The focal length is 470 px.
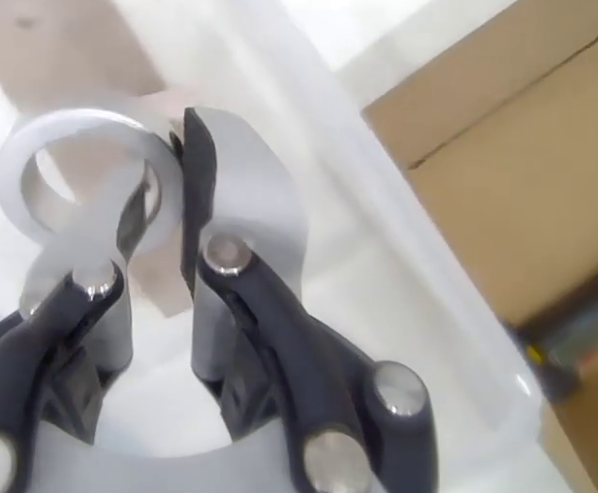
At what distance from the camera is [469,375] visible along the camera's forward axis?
28.6 cm

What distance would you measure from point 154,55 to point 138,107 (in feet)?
0.17

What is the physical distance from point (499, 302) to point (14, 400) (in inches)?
9.45

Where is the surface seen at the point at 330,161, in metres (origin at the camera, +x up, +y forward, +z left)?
(0.036, 0.206, -0.013)

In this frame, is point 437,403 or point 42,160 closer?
point 42,160

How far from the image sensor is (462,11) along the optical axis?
185mm

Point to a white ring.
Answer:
(28,150)

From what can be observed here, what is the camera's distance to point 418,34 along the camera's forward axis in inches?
7.32

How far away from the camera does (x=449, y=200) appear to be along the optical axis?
0.743 feet

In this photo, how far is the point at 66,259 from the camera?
0.09m

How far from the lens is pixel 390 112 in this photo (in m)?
0.18

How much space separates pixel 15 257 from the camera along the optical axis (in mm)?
199

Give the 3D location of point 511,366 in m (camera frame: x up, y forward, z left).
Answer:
(-0.061, 0.288, -0.107)

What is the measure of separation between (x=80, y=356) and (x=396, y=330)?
0.20 metres

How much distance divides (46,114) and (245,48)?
0.09 m

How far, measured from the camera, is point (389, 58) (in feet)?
0.62

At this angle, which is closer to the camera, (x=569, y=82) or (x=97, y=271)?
(x=97, y=271)

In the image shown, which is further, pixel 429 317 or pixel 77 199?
pixel 429 317
